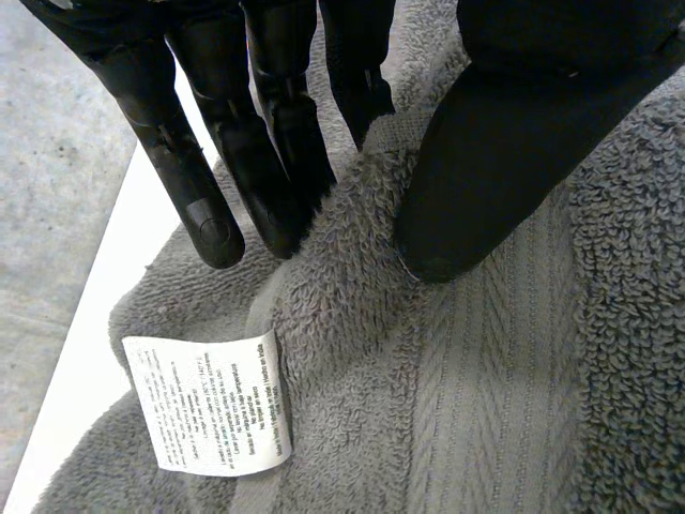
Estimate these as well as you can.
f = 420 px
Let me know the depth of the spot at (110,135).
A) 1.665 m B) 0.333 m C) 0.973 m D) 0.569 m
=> D)
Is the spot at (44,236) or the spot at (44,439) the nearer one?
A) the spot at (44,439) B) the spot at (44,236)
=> A)
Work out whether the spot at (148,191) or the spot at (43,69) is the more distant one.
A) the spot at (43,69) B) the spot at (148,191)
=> A)
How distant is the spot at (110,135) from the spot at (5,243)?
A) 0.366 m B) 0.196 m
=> B)
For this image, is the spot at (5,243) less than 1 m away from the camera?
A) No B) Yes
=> B)
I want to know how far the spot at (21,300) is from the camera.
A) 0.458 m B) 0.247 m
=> A)
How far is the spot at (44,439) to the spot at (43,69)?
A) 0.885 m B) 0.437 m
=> B)
